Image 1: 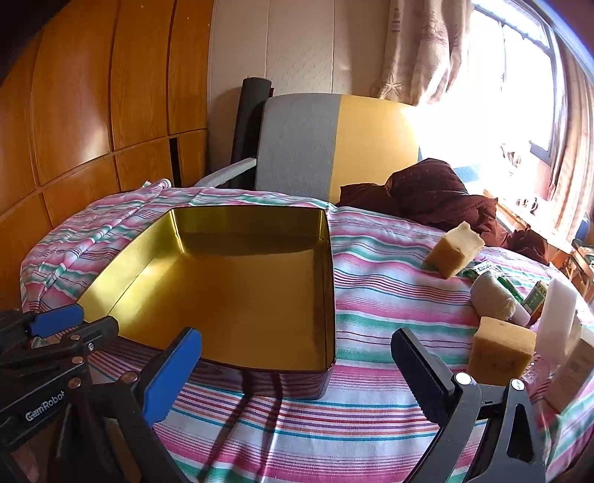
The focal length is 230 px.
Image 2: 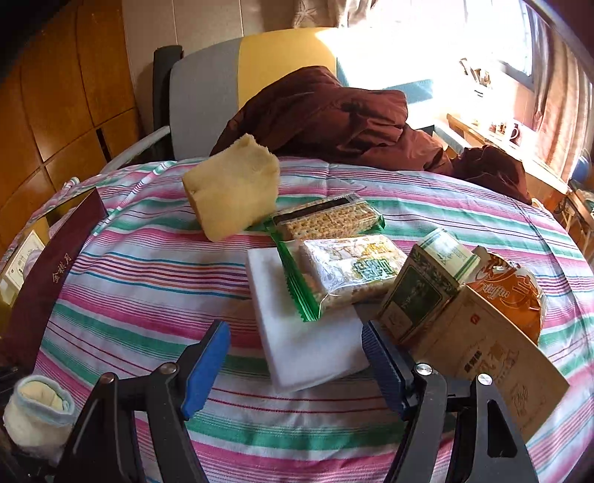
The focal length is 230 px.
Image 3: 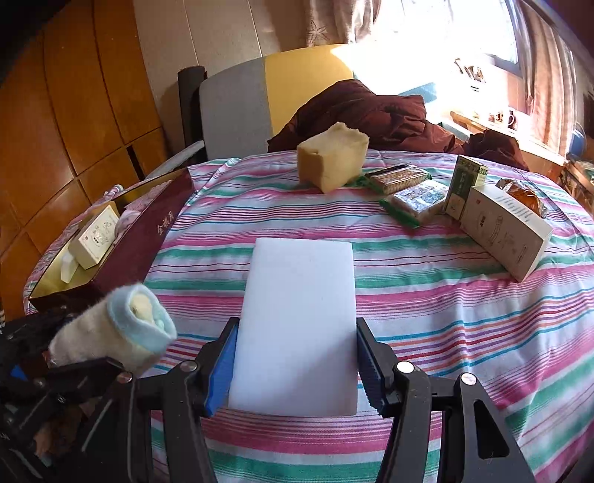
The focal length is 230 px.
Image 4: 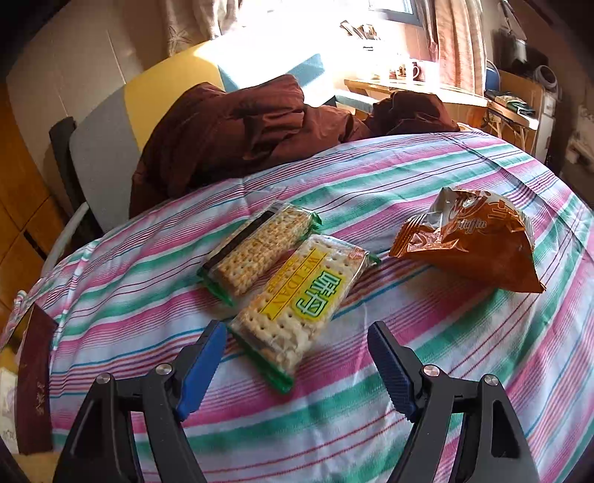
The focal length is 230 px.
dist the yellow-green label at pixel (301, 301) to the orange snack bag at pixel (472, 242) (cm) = 11.8
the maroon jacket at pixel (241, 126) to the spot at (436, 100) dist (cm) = 35.8
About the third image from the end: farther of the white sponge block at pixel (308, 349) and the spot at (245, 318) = spot at (245, 318)
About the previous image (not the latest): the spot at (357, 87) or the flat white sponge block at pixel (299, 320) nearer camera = flat white sponge block at pixel (299, 320)
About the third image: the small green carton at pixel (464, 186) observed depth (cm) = 18.4
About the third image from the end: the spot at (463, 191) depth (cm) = 26.9
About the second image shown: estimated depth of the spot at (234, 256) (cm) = 19.7
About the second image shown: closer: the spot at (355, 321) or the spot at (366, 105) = spot at (355, 321)
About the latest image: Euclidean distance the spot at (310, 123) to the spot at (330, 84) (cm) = 60.2
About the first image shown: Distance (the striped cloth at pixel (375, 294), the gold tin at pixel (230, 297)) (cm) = 17.8
